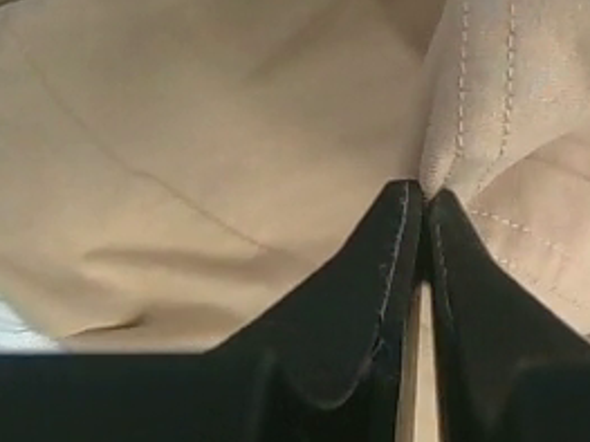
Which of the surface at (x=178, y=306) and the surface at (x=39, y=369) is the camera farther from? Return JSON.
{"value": "surface at (x=178, y=306)"}

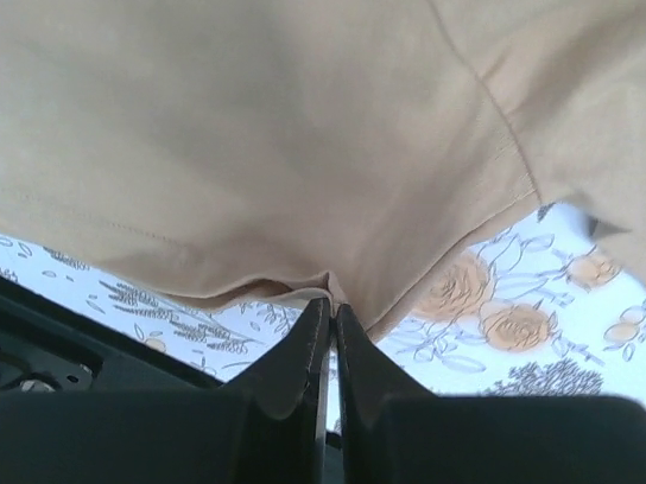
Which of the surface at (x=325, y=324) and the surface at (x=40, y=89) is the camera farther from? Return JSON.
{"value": "surface at (x=40, y=89)"}

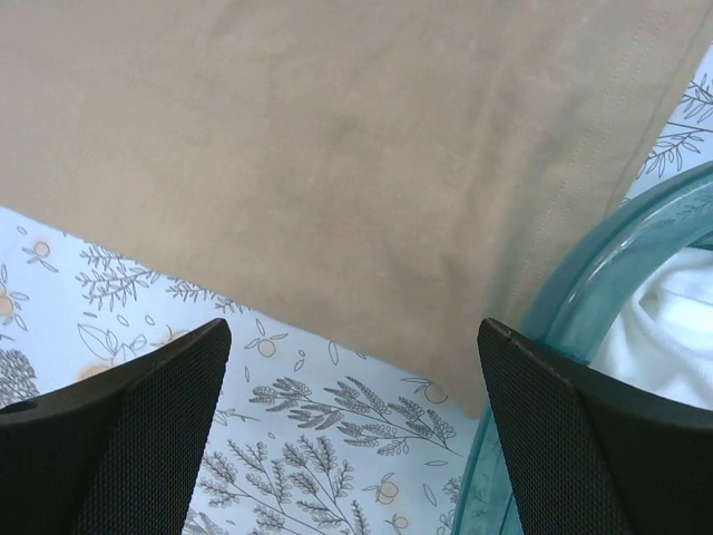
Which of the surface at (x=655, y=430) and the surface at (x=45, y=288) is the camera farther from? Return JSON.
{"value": "surface at (x=45, y=288)"}

